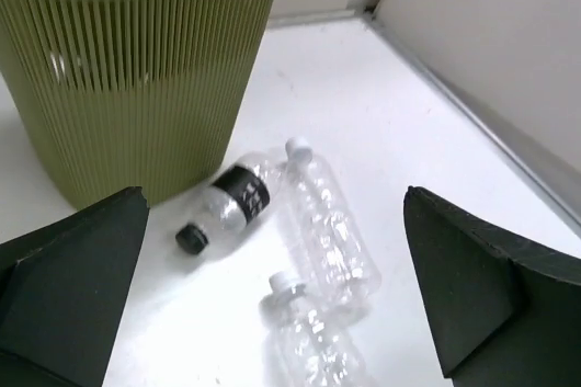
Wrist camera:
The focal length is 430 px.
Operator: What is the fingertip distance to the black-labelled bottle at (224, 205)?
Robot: 30.6 cm
